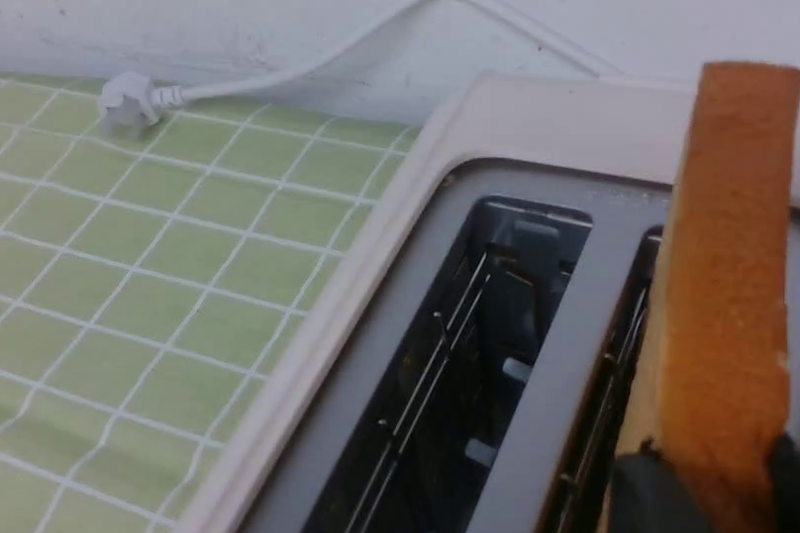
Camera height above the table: 32.2 centimeters
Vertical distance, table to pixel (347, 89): 1.9 centimeters
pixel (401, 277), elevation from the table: 15.8 centimeters
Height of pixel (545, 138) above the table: 16.3 centimeters
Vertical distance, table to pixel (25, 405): 0.0 centimeters
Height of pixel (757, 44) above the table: 7.1 centimeters
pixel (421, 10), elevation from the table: 7.5 centimeters
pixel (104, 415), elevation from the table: 0.0 centimeters
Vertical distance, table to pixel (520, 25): 7.3 centimeters
